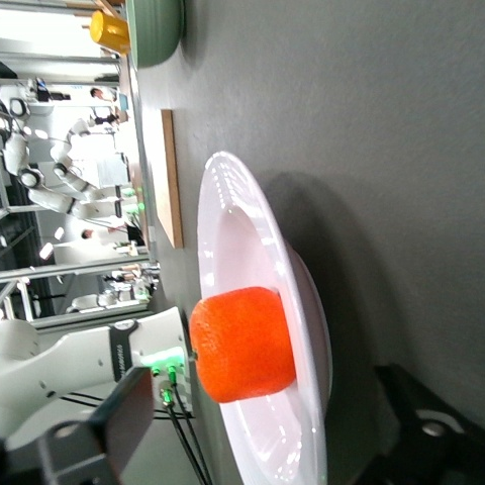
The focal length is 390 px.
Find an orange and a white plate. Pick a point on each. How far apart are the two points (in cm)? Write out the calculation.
Orange: pixel (239, 335), depth ≈ 19.8 cm
White plate: pixel (275, 429), depth ≈ 23.6 cm
Gap in the image plane ≈ 6.8 cm
Depth gap = 23.6 - 19.8 = 3.8 cm
Straight-line distance = √(gap in the image plane² + depth gap²) = √(6.8² + 3.8²) = 7.8 cm
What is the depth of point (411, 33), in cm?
12.0
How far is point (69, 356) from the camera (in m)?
0.714
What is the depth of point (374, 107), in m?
0.142
